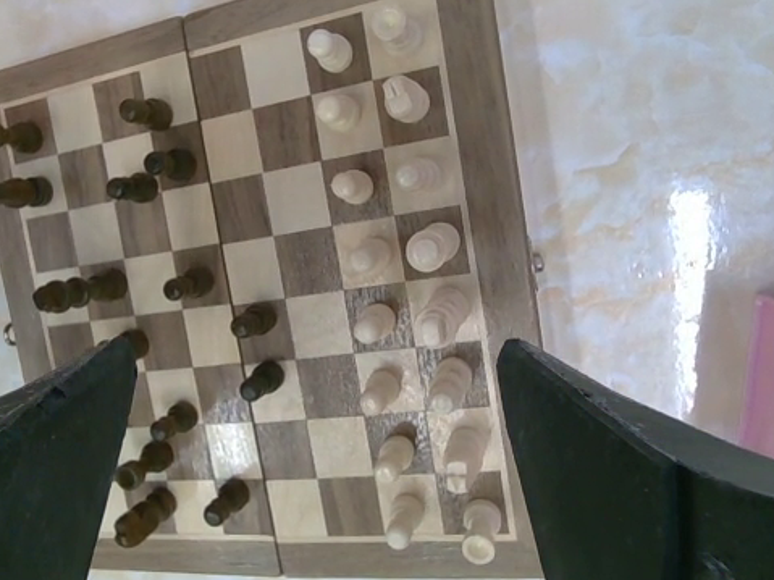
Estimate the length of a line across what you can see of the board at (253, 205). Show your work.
Physical size ≈ 28.7 cm
Edges: (223, 5), (310, 575)
Apparent size = √((310 − 223)² + (575 − 5)²) = 577 px
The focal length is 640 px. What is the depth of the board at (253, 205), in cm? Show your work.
Distance = focal length × physical size ÷ apparent size = 640 × 28.7 ÷ 577 = 31.8 cm
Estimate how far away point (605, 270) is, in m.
0.288
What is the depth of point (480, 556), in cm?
26.6
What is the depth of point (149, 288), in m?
0.332
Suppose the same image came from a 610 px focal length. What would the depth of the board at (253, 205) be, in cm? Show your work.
Distance = focal length × physical size ÷ apparent size = 610 × 28.7 ÷ 577 = 30.3 cm
